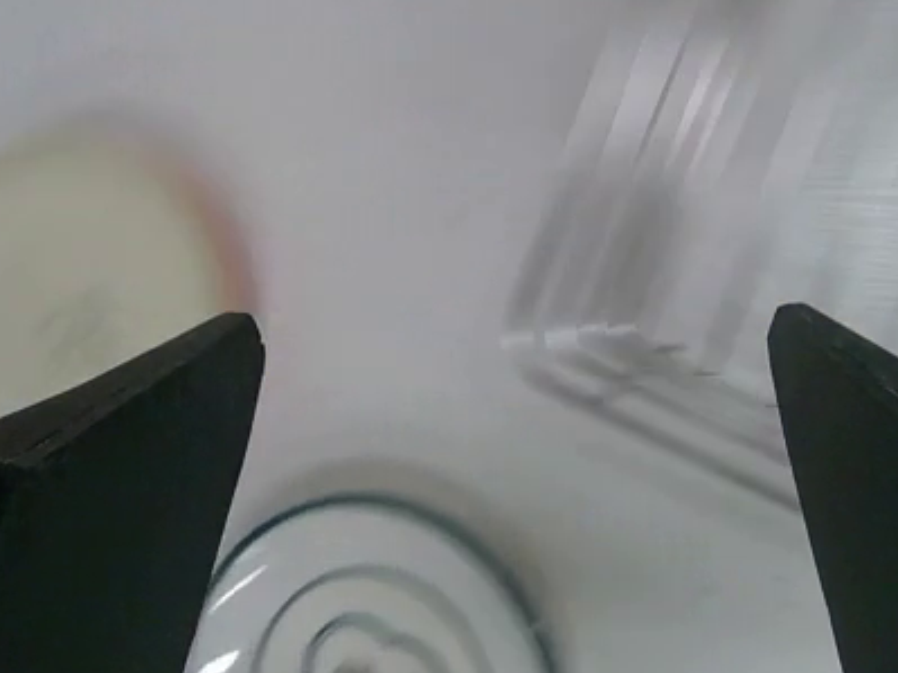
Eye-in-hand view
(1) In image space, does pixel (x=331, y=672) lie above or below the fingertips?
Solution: Below
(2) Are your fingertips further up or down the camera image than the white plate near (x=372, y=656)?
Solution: Up
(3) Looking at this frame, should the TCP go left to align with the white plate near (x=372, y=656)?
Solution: Yes
